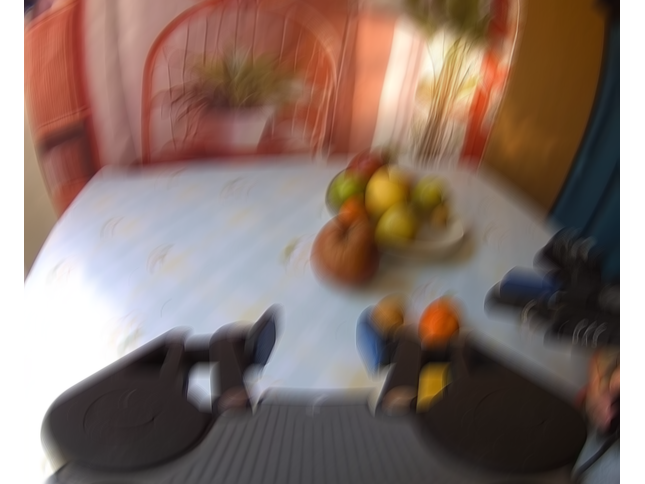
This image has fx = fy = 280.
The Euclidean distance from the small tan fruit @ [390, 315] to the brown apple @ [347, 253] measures 6 cm.
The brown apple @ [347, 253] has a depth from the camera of 24 cm.
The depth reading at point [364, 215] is 32 cm.
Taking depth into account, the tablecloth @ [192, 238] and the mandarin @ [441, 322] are 27 cm apart.
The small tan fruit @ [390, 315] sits 22 cm from the camera.
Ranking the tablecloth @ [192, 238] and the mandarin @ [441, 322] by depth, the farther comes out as the tablecloth.
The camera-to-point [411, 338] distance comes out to 9 cm.
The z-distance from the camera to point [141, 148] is 50 cm.
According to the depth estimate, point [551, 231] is 42 cm from the camera.
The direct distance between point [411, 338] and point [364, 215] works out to 24 cm.
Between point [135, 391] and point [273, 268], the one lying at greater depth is point [273, 268].
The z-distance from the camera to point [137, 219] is 32 cm.
